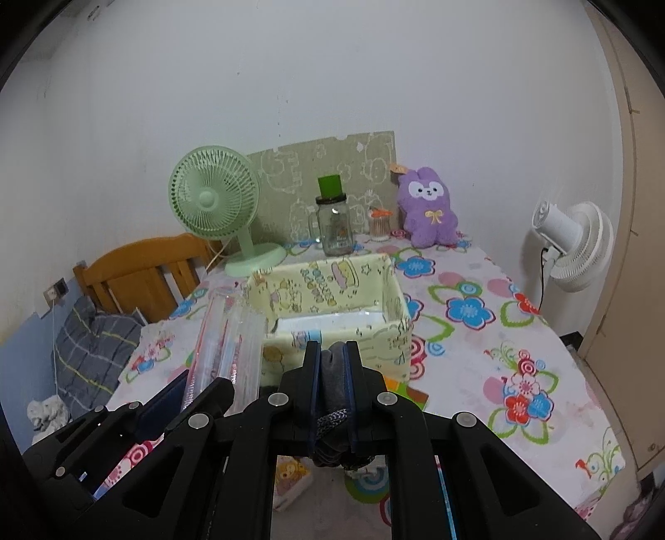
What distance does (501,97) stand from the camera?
47.1 centimetres

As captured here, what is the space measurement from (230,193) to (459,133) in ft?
2.011

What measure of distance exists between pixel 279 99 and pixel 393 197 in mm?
421

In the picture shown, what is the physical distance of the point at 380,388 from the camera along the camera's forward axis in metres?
0.087

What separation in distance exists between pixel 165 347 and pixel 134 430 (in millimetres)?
382

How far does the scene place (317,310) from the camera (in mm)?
389

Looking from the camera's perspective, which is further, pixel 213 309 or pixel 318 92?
pixel 318 92

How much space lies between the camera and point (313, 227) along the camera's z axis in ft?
2.397

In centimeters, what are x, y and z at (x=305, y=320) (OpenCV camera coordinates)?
(-3.8, 5.4, 38.9)

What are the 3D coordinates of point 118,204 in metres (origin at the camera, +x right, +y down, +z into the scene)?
(-0.807, -0.307, 0.690)

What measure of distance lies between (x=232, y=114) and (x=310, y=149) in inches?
9.98

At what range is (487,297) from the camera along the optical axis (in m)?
0.372

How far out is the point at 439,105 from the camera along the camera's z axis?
52.2 centimetres

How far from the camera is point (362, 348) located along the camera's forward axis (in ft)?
0.765

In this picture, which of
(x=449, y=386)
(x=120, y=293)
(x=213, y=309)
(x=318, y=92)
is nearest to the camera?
(x=213, y=309)

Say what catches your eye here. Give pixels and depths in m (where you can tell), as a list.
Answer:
- flowered tablecloth [470,312]: 0.352 m
- purple plush bunny [430,208]: 0.551 m
- box [374,349]: 0.233 m
- white fan [574,245]

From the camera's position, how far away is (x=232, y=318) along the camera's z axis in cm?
14.3

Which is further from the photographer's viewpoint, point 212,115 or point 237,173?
point 212,115
